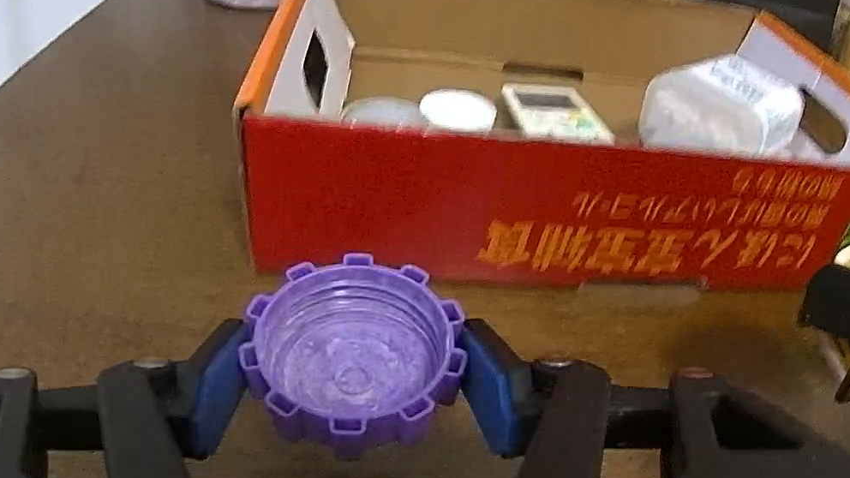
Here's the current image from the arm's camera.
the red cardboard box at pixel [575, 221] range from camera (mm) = 225
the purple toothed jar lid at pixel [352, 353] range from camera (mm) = 142
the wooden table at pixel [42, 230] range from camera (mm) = 264
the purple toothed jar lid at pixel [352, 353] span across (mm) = 47
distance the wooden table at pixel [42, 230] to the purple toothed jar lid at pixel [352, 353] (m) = 0.187
